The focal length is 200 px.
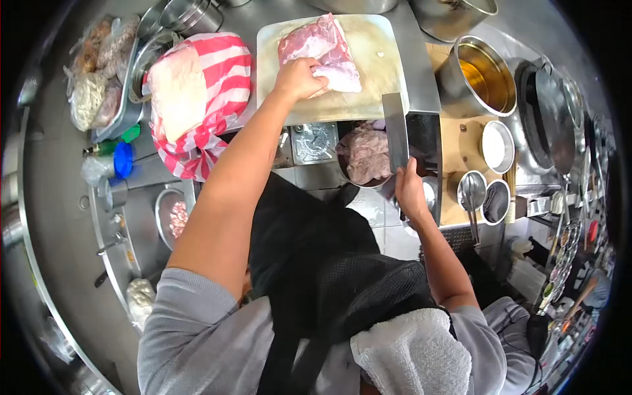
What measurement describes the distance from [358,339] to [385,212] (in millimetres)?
1327

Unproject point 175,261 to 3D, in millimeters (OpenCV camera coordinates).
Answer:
(-166, 74, 198)

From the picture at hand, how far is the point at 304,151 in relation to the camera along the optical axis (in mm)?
1012

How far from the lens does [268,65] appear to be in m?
0.457

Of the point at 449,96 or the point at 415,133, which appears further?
the point at 415,133

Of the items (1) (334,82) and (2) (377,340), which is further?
(1) (334,82)

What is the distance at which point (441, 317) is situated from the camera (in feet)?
0.504

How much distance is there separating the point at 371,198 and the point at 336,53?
1.101 m

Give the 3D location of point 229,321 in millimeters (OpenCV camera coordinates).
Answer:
(-86, 126, 172)

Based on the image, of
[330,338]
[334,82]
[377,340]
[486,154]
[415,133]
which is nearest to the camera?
[377,340]

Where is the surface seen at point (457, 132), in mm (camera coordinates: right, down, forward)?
(478, -225, 516)

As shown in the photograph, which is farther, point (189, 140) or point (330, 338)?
point (189, 140)

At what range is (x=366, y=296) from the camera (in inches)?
7.73

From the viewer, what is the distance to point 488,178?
20.34 inches

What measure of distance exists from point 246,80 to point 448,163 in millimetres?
664

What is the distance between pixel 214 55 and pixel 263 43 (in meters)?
0.157

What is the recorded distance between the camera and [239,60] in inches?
17.57

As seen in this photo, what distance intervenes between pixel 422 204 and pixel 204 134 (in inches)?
22.85

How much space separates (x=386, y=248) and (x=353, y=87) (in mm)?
1294

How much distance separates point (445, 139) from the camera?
0.529 metres

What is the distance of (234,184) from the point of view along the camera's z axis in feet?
0.863

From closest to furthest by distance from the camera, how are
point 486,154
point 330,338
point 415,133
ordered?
point 330,338 < point 486,154 < point 415,133

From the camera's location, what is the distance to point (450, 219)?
56.2 cm
